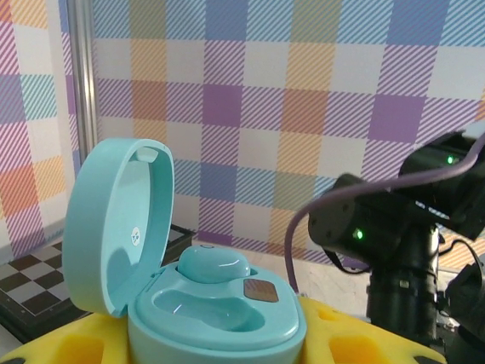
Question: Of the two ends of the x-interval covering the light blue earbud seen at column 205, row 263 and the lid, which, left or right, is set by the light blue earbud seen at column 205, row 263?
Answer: Right

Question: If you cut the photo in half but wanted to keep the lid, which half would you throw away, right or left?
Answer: Right

